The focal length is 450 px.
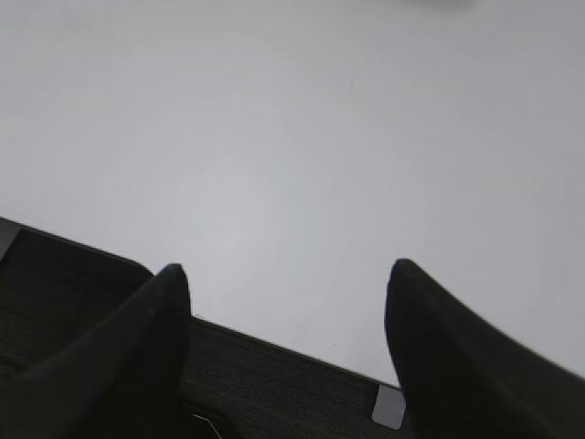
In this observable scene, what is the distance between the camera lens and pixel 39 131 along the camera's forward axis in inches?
15.12

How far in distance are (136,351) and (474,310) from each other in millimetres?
283

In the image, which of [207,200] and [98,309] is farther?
[98,309]

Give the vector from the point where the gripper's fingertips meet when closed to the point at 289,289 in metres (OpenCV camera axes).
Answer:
(-0.003, 0.037, 0.201)

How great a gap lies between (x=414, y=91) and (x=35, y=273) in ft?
3.267

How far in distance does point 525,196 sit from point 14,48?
18.53 inches

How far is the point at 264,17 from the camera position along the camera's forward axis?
439 millimetres

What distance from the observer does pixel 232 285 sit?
1.063 ft

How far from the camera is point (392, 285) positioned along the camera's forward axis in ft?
0.372

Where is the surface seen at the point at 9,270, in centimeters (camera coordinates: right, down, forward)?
(-66.3, 15.8, 105.3)

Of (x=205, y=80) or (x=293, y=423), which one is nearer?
(x=205, y=80)

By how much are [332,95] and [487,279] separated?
197 mm

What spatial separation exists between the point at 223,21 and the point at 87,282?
0.809 m

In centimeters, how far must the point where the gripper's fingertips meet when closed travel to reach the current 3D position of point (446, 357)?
4.8

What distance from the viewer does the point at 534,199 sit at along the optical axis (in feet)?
1.151

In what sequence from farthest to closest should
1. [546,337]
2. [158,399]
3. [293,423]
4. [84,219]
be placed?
[293,423], [84,219], [546,337], [158,399]

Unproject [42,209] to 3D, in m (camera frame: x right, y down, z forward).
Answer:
(-0.196, 0.006, 0.352)

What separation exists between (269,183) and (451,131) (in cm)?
16.0

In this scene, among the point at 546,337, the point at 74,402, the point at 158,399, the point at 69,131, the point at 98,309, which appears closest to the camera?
the point at 74,402

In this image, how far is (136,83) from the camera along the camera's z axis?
1.329 feet

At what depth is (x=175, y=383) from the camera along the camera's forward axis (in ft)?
0.354

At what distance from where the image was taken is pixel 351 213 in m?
0.347

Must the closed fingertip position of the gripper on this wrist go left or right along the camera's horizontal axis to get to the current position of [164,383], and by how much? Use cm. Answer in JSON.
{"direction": "left", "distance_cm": 2.8}

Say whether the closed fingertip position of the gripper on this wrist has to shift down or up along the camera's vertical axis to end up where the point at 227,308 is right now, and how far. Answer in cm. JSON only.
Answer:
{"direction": "down", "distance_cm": 5.0}

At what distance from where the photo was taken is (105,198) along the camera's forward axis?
356 millimetres

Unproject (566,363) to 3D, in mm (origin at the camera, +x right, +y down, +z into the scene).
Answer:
(180, 107, 300)

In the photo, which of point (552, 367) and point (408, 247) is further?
point (408, 247)
